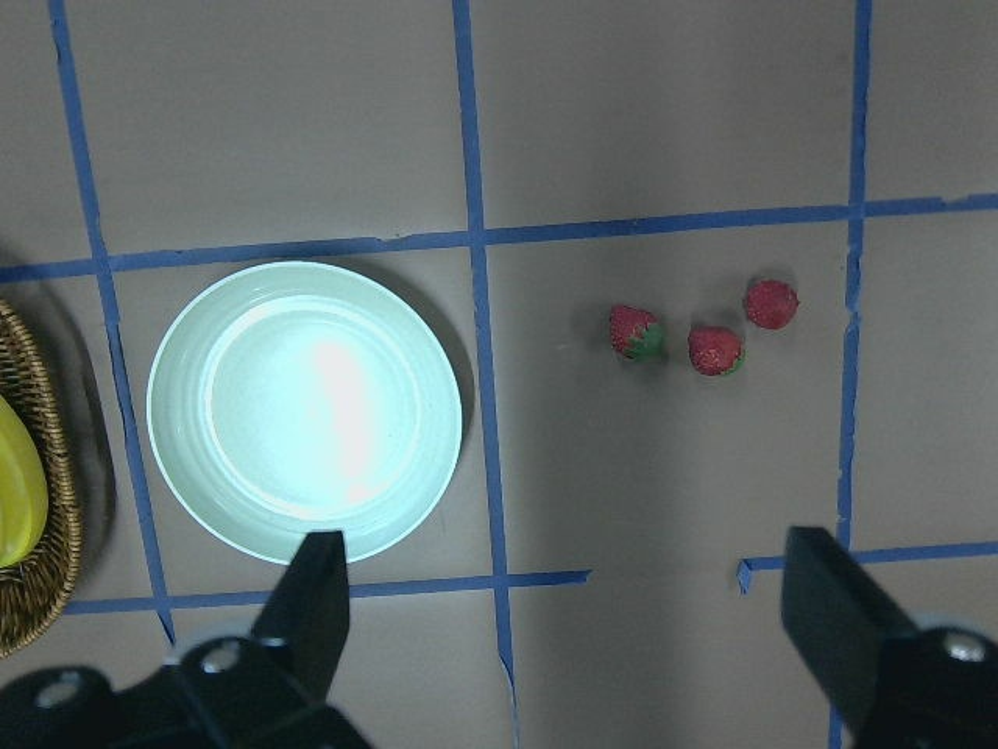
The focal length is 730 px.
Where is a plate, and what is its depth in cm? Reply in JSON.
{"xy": [303, 401], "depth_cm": 47.8}
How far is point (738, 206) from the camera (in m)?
0.458
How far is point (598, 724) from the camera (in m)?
0.538
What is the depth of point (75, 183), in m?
0.451
